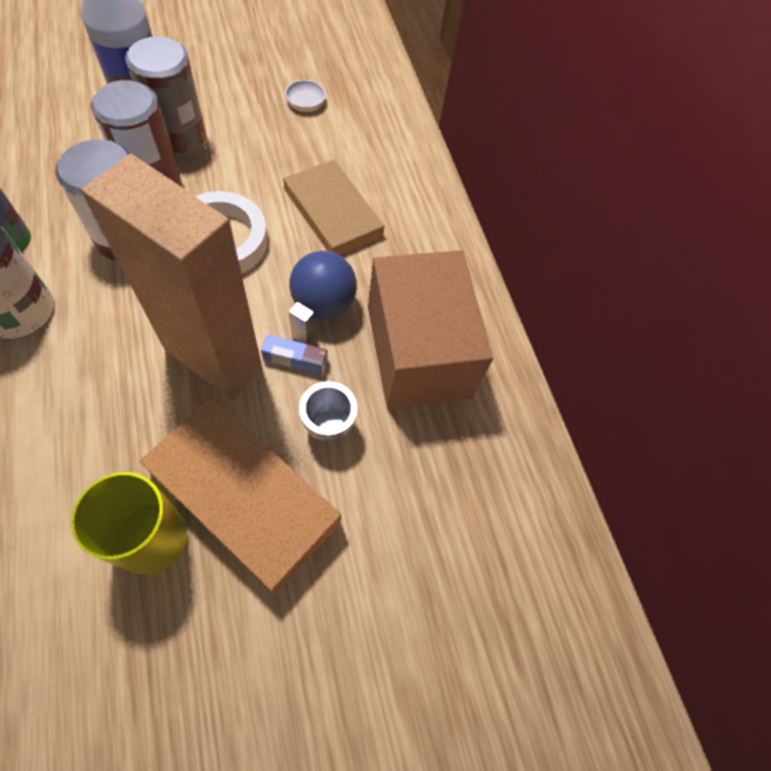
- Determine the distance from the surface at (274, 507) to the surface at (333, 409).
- Approximately 12 cm
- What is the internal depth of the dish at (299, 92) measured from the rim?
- Approximately 1 cm
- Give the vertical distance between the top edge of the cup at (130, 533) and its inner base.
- Approximately 9 cm
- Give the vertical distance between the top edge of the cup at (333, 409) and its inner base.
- Approximately 4 cm
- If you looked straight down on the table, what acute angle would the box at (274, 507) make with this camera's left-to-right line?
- Approximately 41 deg
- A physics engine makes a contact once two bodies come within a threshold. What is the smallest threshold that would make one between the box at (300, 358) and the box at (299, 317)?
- Approximately 1 cm
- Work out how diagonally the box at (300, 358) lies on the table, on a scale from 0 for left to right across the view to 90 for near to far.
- Approximately 13 deg
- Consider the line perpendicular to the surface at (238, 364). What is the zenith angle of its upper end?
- Approximately 90 deg
